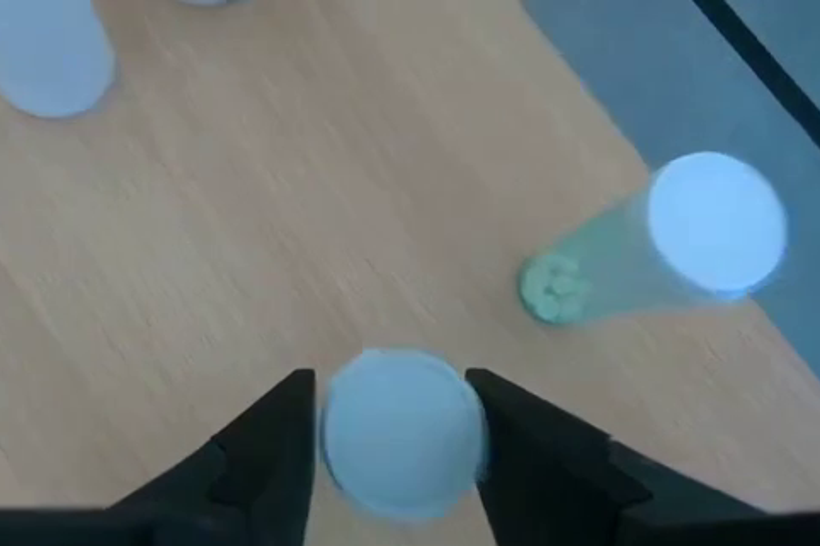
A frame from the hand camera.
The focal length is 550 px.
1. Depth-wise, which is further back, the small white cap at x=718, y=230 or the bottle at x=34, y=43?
the bottle
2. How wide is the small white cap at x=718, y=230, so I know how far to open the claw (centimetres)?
~2.6 cm
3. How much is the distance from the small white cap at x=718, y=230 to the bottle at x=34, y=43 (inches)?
~5.8 in
